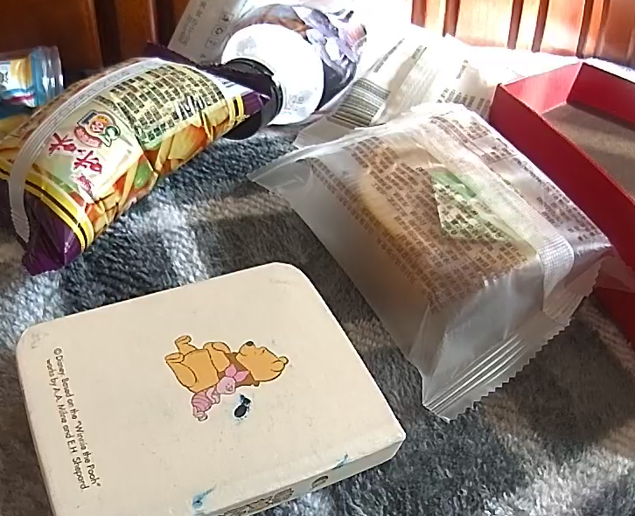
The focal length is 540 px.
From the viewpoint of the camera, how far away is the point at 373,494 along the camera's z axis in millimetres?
141

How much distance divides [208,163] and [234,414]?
0.485 feet

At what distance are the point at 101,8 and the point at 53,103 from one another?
0.445ft

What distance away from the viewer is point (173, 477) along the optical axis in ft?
0.372

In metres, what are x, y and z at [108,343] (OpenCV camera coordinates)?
(-0.057, 0.022, 0.137)

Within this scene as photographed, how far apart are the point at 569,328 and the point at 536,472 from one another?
79 millimetres

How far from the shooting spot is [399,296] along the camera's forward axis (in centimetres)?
18.6

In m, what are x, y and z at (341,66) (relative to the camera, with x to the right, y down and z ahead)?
(0.016, -0.106, 0.283)

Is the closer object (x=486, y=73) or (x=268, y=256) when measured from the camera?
(x=268, y=256)

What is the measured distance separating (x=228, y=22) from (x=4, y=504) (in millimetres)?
251

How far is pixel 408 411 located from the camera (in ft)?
0.546

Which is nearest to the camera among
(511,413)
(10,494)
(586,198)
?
(10,494)

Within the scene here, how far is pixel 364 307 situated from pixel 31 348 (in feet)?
0.382

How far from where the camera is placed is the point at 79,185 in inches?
7.08

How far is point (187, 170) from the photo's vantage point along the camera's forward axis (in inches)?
9.45

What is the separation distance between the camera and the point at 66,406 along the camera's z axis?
0.120 metres

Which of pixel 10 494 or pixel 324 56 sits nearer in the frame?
pixel 10 494

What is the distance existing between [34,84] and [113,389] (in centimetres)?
20.5

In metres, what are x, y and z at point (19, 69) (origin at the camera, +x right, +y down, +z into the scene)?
(-0.152, -0.112, 0.249)

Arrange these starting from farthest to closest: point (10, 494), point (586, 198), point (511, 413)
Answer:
point (586, 198), point (511, 413), point (10, 494)

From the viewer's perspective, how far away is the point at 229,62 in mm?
254

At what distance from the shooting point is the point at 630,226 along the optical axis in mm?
219
